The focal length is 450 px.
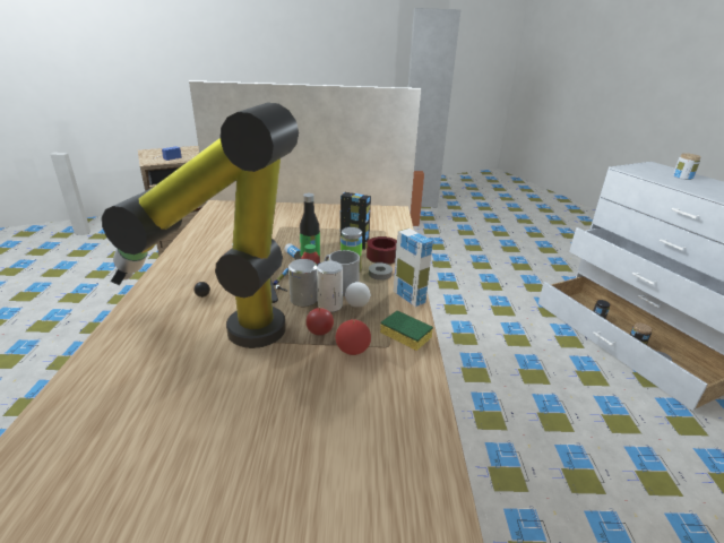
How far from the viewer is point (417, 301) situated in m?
1.210

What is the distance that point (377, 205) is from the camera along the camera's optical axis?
187.7 centimetres

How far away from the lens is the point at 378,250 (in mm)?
1397

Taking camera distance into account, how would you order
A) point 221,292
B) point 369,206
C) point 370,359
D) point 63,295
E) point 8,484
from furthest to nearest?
point 63,295, point 369,206, point 221,292, point 370,359, point 8,484

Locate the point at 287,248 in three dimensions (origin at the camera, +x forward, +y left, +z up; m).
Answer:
(1.438, 0.237, 0.074)

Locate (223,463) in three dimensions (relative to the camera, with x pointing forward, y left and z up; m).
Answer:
(0.771, 0.238, -0.330)

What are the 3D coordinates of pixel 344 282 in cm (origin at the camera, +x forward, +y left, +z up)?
(122.4, 4.8, -2.9)

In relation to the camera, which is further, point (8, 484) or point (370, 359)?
point (370, 359)

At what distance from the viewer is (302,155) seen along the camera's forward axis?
1779 mm

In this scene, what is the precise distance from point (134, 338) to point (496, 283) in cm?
211.6

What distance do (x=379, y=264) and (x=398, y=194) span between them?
569 millimetres

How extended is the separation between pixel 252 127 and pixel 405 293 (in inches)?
24.71

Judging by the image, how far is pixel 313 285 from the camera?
1175 mm

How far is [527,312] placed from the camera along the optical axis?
2425mm

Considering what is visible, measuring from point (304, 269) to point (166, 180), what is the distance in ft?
1.293

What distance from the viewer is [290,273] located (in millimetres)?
1156

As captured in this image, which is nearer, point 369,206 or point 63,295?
point 369,206

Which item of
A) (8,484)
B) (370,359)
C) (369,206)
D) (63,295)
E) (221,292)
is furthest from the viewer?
(63,295)

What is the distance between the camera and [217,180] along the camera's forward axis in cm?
86.3

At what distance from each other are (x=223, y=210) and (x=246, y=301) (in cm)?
87.5

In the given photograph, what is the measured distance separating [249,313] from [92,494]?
43.8 centimetres

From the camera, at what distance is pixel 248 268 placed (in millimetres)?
939

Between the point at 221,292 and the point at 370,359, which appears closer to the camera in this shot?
the point at 370,359
